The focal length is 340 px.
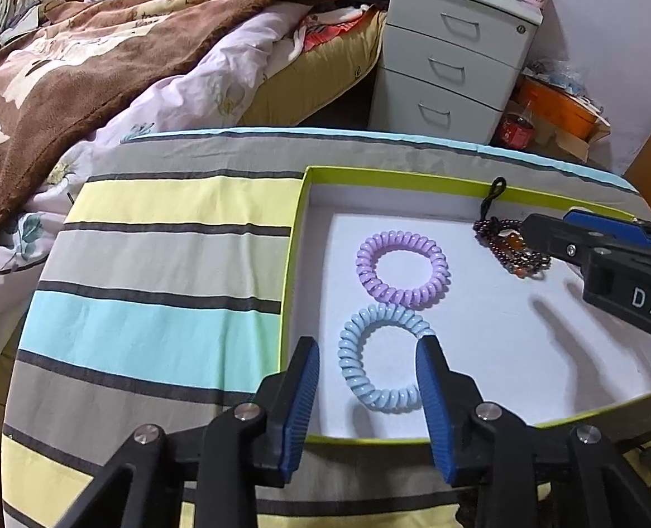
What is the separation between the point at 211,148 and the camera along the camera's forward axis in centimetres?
26.0

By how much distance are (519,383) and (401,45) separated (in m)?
0.929

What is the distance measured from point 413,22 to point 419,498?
38.39 inches

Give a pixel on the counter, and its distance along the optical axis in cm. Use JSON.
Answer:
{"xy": [159, 265], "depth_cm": 19.6}

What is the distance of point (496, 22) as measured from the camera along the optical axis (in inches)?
24.14

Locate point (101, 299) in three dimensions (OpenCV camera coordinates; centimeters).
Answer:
(-14.0, 2.2, 18.0)

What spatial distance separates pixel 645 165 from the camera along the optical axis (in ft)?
2.691

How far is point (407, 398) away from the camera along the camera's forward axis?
15.2 centimetres

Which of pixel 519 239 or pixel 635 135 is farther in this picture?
pixel 635 135

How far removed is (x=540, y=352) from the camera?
171 millimetres

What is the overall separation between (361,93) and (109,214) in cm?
102.9

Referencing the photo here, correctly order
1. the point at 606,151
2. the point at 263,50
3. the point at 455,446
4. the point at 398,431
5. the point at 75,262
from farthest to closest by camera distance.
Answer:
the point at 606,151, the point at 263,50, the point at 75,262, the point at 398,431, the point at 455,446

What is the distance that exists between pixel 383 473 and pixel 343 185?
16.6cm

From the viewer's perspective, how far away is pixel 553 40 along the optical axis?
83.9cm

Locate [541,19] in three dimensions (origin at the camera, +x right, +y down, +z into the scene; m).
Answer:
(0.505, -0.603, 0.552)

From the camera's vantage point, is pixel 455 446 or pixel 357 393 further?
pixel 357 393

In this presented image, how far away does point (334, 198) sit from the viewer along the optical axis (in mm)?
219

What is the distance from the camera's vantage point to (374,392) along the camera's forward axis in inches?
6.06

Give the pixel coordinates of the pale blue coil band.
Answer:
[379, 362]

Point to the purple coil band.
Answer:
(403, 269)
